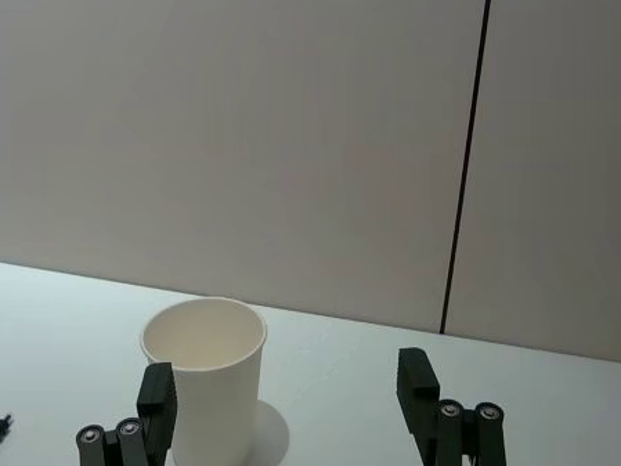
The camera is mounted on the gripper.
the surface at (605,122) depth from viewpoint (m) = 0.44
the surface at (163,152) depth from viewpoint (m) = 0.56
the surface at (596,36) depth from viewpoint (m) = 0.42
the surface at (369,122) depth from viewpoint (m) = 0.49
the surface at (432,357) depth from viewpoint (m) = 0.52
